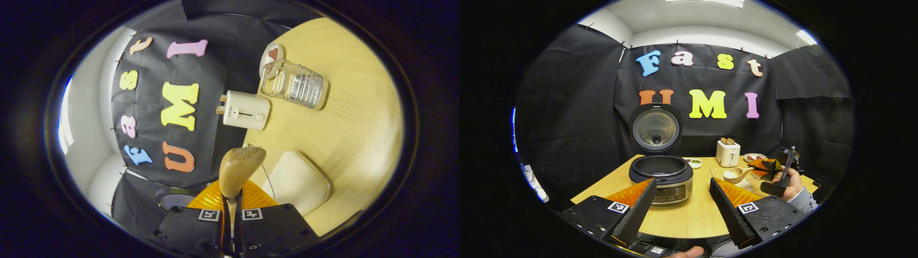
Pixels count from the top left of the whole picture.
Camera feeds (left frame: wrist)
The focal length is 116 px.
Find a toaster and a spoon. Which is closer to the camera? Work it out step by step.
Toaster: at (245, 110), depth ≈ 38.3 cm
Spoon: at (239, 168), depth ≈ 8.8 cm
Comparison: 8.8 < 38.3
Closer: spoon
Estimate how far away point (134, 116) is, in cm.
76.4
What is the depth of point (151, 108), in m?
0.754
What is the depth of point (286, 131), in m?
0.310
